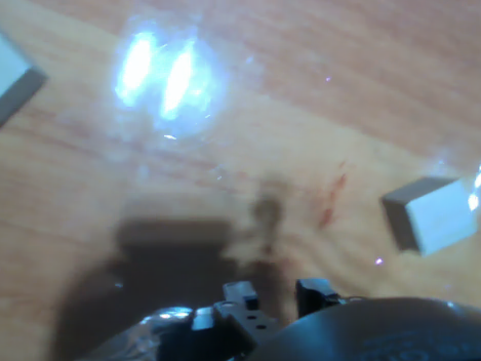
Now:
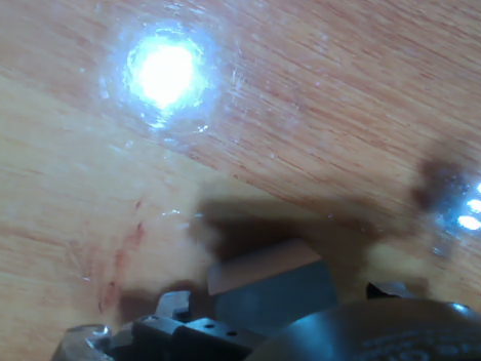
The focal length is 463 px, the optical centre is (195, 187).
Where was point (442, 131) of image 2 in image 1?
out of view
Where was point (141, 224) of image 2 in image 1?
[343, 175]
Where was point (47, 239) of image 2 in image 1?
[293, 187]
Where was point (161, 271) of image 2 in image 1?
[355, 201]
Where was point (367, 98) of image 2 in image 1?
[460, 99]
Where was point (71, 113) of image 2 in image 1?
[305, 116]
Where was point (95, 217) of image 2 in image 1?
[319, 173]
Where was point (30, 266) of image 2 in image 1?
[284, 203]
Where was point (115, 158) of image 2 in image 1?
[329, 140]
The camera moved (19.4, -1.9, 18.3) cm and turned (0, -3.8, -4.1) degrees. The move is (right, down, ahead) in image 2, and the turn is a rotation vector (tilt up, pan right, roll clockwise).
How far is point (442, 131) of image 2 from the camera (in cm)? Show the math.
Match in image 1: out of view, so can't triangulate
Depth ≈ 23.4 cm
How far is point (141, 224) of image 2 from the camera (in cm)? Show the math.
Match in image 1: (343, 175)
Lens distortion: small
Corrected for the turn = (343, 175) rotated by (0, 3.8, 4.1) degrees = (378, 187)
Disparity in x = 378 - 141 = 237 px
Pixels from centre = 378 - 195 = 183 px
Depth = (focal length × move right - pixels from centre × move ahead) / disparity = (463 × 19.4 - 183 × 18.3) / 237 = (8982.2 - 3348.9) / 237 = 5633.3 / 237 = 23.8 cm
